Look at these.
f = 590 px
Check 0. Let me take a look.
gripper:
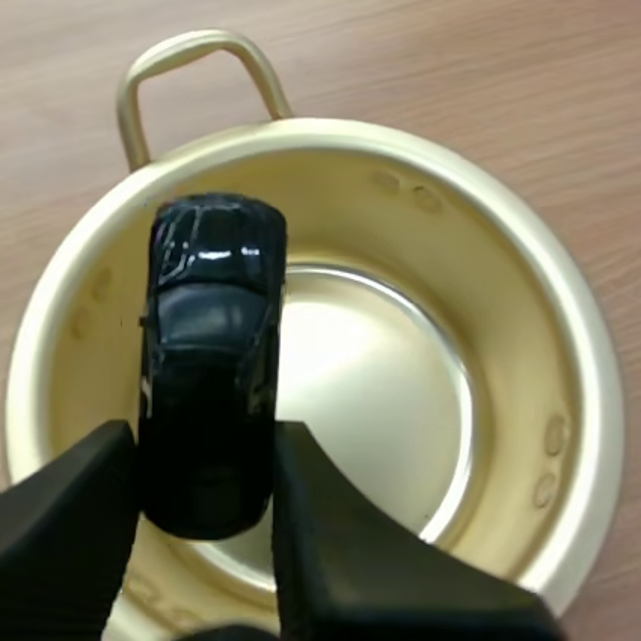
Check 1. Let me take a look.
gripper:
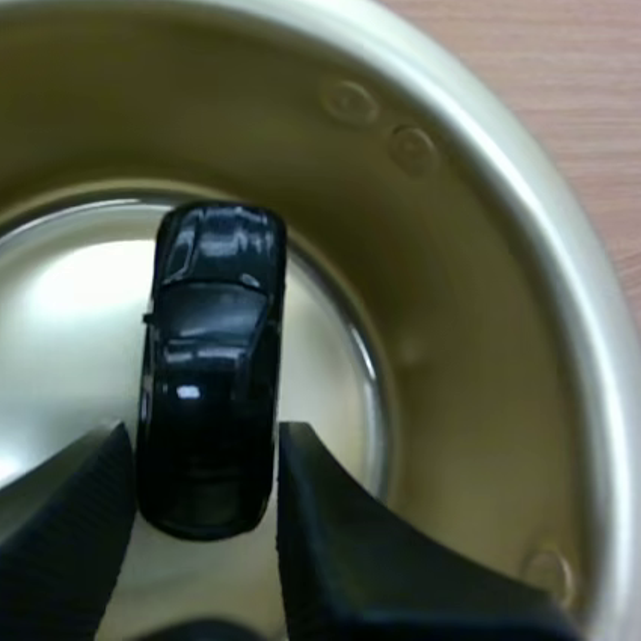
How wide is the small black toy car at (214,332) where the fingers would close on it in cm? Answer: 2.5
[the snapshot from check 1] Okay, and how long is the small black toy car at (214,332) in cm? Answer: 6.5
